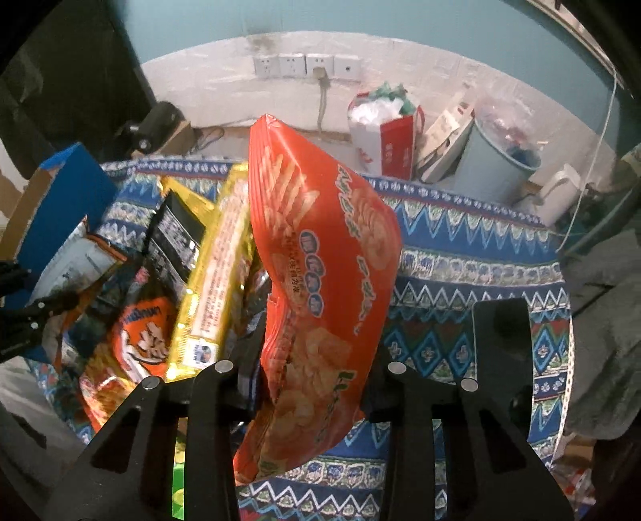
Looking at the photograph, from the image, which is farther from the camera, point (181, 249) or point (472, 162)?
point (472, 162)

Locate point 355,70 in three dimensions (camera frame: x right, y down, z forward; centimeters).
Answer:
(13.5, -55.8, 56.7)

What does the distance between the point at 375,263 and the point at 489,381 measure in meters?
0.209

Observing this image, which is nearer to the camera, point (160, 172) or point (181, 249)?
point (181, 249)

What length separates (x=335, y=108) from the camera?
0.714 meters

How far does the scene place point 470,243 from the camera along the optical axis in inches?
8.88

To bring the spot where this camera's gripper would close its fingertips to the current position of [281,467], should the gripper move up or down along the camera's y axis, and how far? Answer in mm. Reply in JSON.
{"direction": "down", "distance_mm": 45}

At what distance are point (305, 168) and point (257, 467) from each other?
0.352 feet

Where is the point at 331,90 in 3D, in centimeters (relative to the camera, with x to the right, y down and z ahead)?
(6.7, -53.7, 65.1)

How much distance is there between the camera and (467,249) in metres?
0.225

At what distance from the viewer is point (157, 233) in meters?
0.209

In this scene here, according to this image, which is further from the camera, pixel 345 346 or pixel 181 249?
pixel 181 249

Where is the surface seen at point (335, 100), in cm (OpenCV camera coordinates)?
(8.1, -51.7, 68.5)

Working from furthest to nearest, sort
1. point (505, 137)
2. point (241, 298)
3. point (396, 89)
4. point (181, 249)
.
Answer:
point (396, 89) → point (505, 137) → point (181, 249) → point (241, 298)

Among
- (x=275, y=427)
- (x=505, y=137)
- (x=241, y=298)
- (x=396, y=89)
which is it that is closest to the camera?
(x=275, y=427)

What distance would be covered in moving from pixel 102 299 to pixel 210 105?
2.853 ft

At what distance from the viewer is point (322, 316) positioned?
0.227 feet

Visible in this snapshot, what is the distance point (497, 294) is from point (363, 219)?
23.1 cm

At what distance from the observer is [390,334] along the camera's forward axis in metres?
0.209

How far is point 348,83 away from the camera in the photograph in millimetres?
617

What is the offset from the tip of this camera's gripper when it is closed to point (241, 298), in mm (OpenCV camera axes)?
(-46, -11, 29)

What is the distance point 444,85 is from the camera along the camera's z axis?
0.513 meters

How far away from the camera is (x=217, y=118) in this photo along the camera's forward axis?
2.727 ft

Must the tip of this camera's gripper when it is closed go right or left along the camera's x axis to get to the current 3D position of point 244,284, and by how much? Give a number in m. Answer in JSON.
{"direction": "left", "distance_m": 0.045}

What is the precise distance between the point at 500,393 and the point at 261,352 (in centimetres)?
23.3

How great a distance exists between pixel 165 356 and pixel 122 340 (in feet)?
0.119

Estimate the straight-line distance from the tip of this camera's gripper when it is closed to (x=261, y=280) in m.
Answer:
0.057
